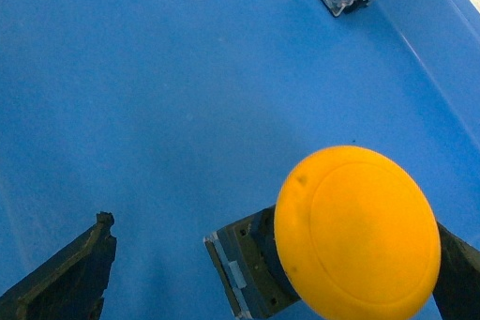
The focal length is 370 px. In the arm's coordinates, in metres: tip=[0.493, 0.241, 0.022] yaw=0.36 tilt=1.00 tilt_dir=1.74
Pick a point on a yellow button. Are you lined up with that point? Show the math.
Yellow button: at (356, 238)
Where the gripper would land if lowered straight down: (266, 233)
Error right in the image ≈ 0.008 m
Error up in the image ≈ -0.006 m
Image right, in the arm's axes = (cos(yaw), sin(yaw)) = (cos(0.36), sin(0.36)) = (0.936, 0.352)
Image up, in the arm's axes = (-sin(yaw), cos(yaw)) = (-0.352, 0.936)
Move = error right · image right + error up · image up = 0.008 · (0.936, 0.352) + (-0.006) · (-0.352, 0.936) = (0.010, -0.003) m
Target = tip + move = (0.493, 0.241) + (0.010, -0.003) = (0.503, 0.238) m
Length of the move = √(0.010² + (-0.003)²) = 0.010 m
Lined up (within 0.02 m)? 0.010 < 0.02, so yes
